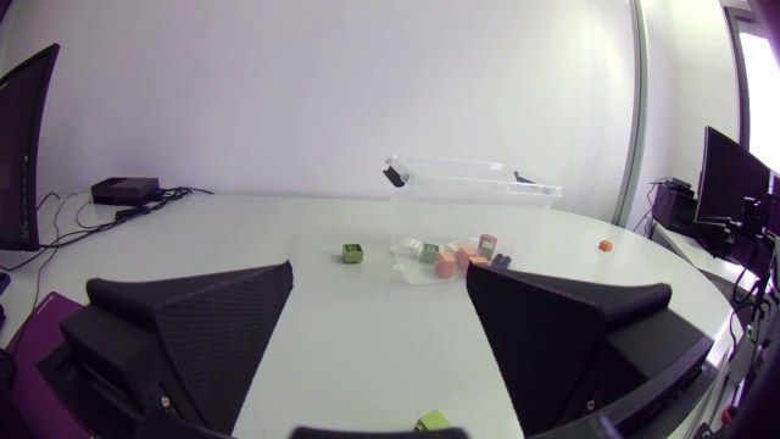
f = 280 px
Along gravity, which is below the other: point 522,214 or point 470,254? point 470,254
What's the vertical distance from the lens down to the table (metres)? 0.247 metres
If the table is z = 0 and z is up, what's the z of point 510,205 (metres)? 0.142 metres
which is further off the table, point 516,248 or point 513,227 point 513,227
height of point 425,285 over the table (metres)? 0.000 metres
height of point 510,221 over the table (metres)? 0.115 metres
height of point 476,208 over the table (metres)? 0.134 metres
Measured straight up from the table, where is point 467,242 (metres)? 0.076 metres
